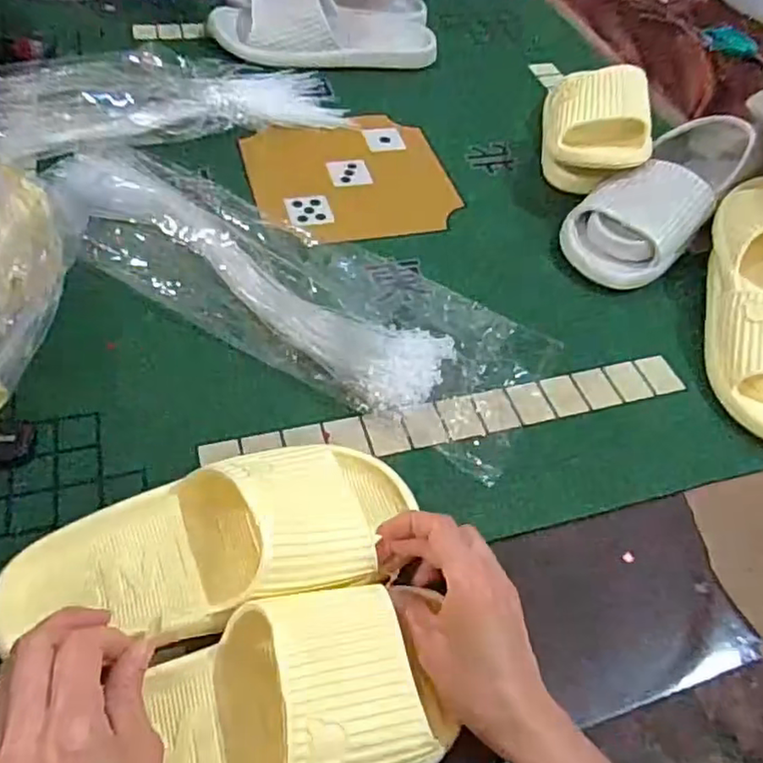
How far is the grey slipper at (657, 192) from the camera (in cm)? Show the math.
Opposite edges: (583, 277), (742, 118)
Physical size across the view ≈ 22.3 cm
Size in pixels = √((742 − 583)² + (277 − 118)²) = 225 px
Focal length ≈ 630 px
Distance = focal length × physical size ÷ size in pixels = 630 × 22.3 ÷ 225 = 62.4 cm
